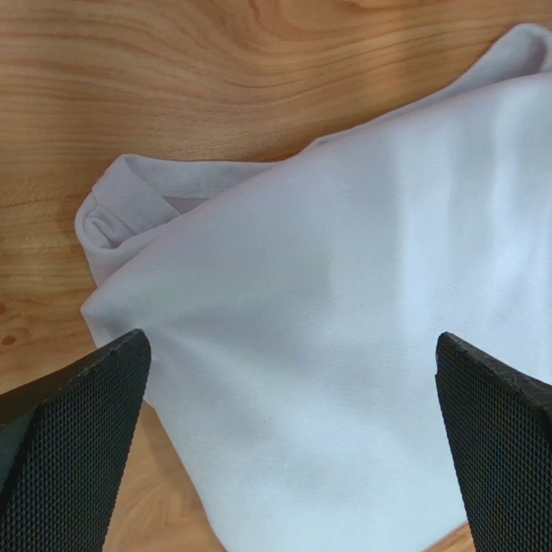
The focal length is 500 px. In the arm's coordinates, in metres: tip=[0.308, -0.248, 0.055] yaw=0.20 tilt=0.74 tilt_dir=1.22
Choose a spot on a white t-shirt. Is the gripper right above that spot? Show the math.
White t-shirt: at (372, 287)
Going straight down, the gripper lands at: (260, 318)
Error right in the picture ≈ 0.046 m
Error up in the picture ≈ 0.006 m
Picture right, in the arm's axes = (cos(yaw), sin(yaw)) = (cos(0.20), sin(0.20)) = (0.980, 0.199)
Picture up, in the arm's axes = (-sin(yaw), cos(yaw)) = (-0.199, 0.980)
Move = error right × picture right + error up × picture up = 0.046 × (0.980, 0.199) + 0.006 × (-0.199, 0.980) = (0.044, 0.015) m
Target = tip + move = (0.308, -0.248) + (0.044, 0.015) = (0.352, -0.233) m
Distance to move = √(0.044² + 0.015²) = 0.046 m
Lined up (within 0.02 m)? 0.046 ≥ 0.02, so no
